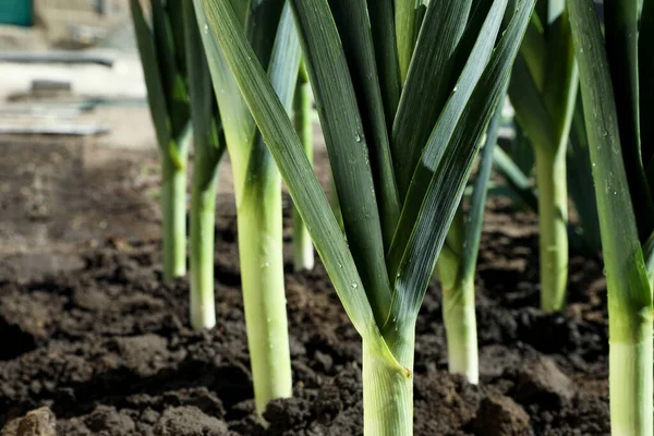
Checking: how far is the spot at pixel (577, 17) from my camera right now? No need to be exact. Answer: 113 centimeters.
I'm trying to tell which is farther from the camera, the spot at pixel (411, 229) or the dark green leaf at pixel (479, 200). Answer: The dark green leaf at pixel (479, 200).
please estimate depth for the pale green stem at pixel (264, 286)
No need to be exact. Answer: 126 centimeters.
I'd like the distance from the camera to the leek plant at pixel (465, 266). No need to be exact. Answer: 135 centimeters.
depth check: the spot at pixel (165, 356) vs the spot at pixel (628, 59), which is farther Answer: The spot at pixel (165, 356).
